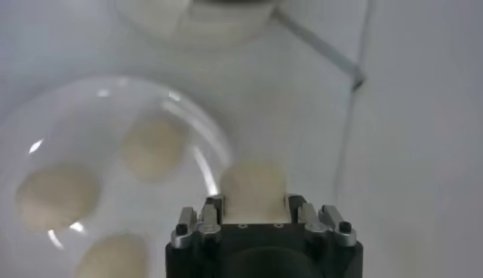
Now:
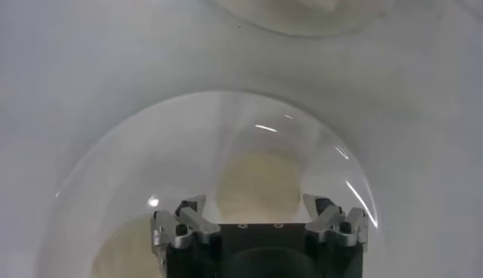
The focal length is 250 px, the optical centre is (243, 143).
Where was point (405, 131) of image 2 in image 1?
[267, 105]
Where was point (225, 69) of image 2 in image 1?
[133, 52]
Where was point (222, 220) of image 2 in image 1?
[127, 160]
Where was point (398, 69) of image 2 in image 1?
[263, 63]
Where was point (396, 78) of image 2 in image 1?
[261, 69]
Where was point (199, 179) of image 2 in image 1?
[110, 129]
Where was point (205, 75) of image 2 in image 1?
[117, 55]
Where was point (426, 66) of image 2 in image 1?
[282, 62]
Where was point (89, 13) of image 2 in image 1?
out of view
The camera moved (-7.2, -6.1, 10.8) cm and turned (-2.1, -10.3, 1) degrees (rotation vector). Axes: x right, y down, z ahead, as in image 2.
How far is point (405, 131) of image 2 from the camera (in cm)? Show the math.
In image 1: (267, 105)
Lens distortion: small
With the camera's turn undone = (267, 105) rotated by (2.1, 10.3, -1) degrees = (313, 93)
Disparity in x = 313 - 405 = -92 px
Pixels from centre = 313 - 243 = 70 px
Depth = (focal length × move right - pixels from centre × move ahead) / disparity = (250 × (-7.2) - 70 × 10.8) / (-92) = (-1800 - 756) / (-92) = -2556 / (-92) = 27.8 cm
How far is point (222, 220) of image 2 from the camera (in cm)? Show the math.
In image 1: (127, 160)
Lens distortion: small
With the camera's turn undone = (127, 160) rotated by (2.1, 10.3, -1) degrees = (178, 152)
Disparity in y = 152 - 220 = -68 px
Pixels from centre = 152 - 143 = 9 px
Depth = (focal length × move down - pixels from centre × move ahead) / disparity = (250 × (-6.1) - 9 × 10.8) / (-68) = (-1525 - 97.2) / (-68) = -1622.2 / (-68) = 23.9 cm
